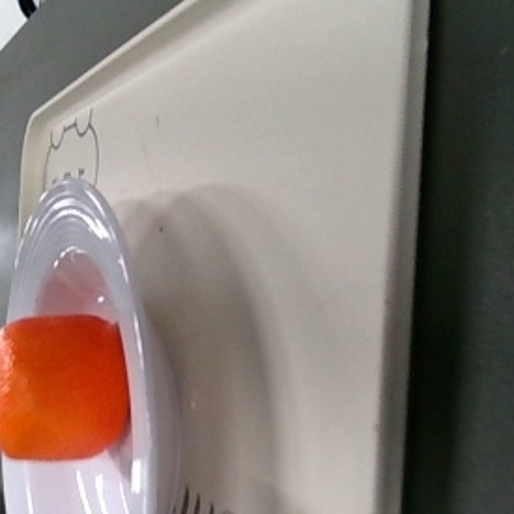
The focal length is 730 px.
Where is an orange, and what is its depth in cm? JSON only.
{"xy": [57, 382], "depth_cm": 29.3}
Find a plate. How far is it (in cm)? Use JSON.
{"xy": [73, 257], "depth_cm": 31.7}
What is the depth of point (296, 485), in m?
0.211
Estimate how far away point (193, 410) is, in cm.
27.0
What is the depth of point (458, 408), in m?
0.162
